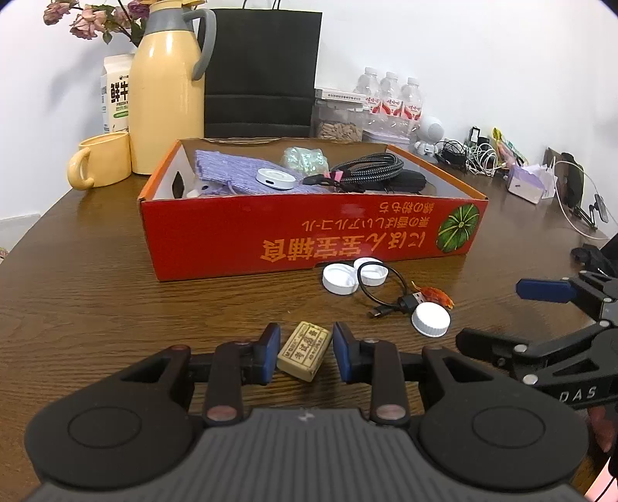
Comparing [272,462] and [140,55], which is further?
[140,55]

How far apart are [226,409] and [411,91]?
0.820m

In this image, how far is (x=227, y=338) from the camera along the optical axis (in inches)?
7.00

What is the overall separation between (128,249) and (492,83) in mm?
1071

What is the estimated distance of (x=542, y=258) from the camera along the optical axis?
0.329 metres

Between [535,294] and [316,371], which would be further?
[535,294]

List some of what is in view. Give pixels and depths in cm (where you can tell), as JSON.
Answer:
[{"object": "yellow thermos", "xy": [168, 89], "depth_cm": 35.9}, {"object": "yellow mug", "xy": [102, 160], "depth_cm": 36.1}, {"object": "black USB cable", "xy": [390, 297]}, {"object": "black paper bag", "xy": [263, 70], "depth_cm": 49.6}, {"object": "orange scrap", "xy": [437, 295], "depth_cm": 21.9}, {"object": "red cardboard box", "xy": [309, 228], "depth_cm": 22.0}]

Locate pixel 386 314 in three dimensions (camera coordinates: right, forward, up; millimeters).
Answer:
(59, 210, -43)

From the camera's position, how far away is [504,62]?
25.05 inches

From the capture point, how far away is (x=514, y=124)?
780 mm

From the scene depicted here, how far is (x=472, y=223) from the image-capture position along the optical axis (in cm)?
27.4

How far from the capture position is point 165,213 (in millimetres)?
180

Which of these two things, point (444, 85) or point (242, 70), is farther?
point (444, 85)

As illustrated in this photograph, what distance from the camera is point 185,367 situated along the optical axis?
0.085 meters

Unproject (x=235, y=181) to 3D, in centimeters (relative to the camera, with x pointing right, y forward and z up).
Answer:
(-6.1, 23.5, 6.6)

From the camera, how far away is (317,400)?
0.148 metres

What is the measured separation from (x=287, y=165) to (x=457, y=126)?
701mm

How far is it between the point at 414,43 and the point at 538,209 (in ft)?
1.817
